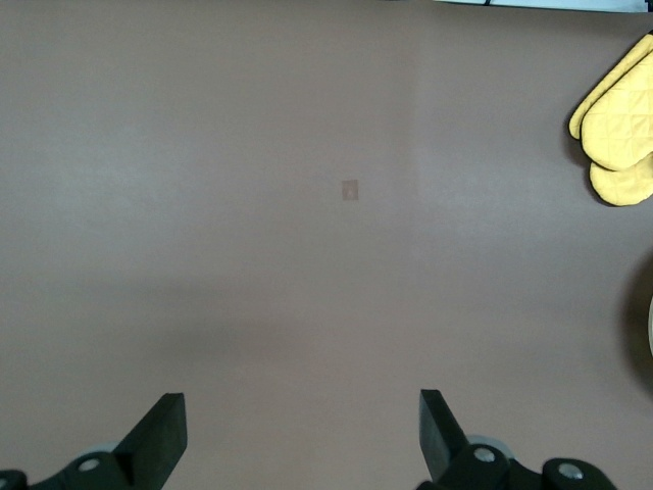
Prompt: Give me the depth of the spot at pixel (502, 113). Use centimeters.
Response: approx. 57.3 centimeters

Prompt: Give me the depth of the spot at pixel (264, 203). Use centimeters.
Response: approx. 58.7 centimeters

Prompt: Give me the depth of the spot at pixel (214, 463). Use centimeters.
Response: approx. 60.8 centimeters

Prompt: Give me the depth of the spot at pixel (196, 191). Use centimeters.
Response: approx. 58.7 centimeters

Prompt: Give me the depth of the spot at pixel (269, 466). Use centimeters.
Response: approx. 60.7 centimeters

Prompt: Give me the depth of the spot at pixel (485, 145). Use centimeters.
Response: approx. 57.6 centimeters

